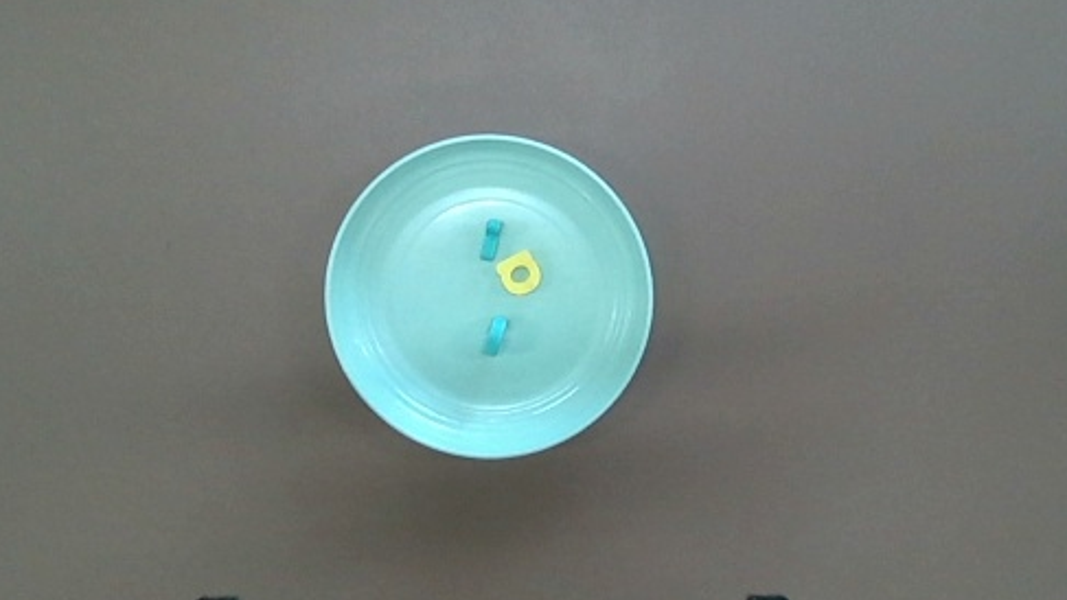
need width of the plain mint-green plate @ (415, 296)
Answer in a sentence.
I'd estimate 19.7cm.
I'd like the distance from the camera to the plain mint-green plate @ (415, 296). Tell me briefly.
Looks like 53.2cm.
